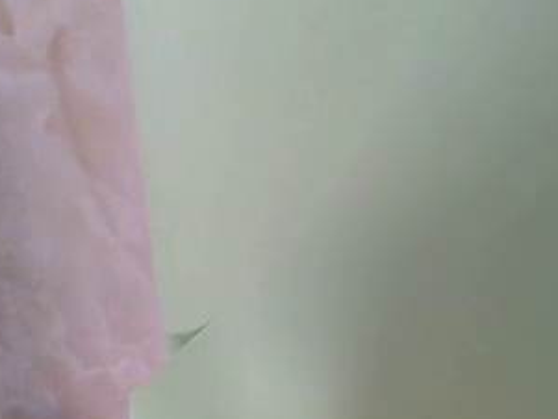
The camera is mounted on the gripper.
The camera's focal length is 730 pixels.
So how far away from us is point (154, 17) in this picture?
Approximately 9.4 cm.

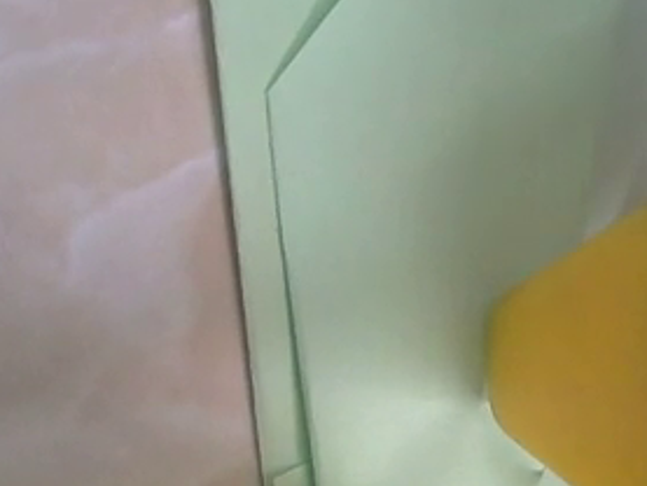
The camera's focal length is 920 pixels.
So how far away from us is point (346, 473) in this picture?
Approximately 9.7 cm.

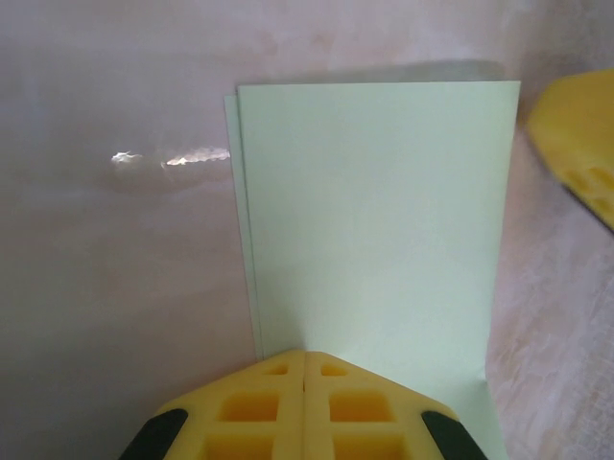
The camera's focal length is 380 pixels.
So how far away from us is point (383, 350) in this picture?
Approximately 10.9 cm.

